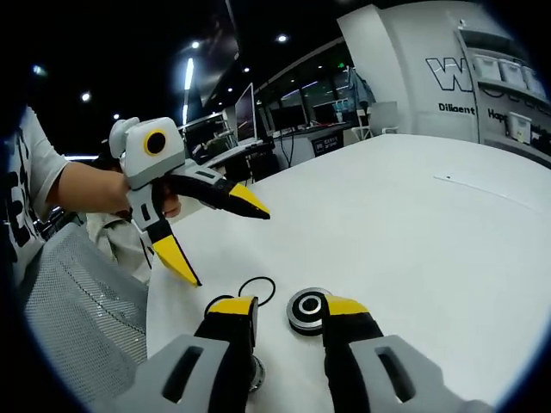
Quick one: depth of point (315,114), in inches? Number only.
120.8
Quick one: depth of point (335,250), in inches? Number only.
8.3
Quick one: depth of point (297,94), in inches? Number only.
143.5
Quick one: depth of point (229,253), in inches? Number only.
10.5
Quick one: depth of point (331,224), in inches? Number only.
10.3
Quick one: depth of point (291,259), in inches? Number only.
8.7
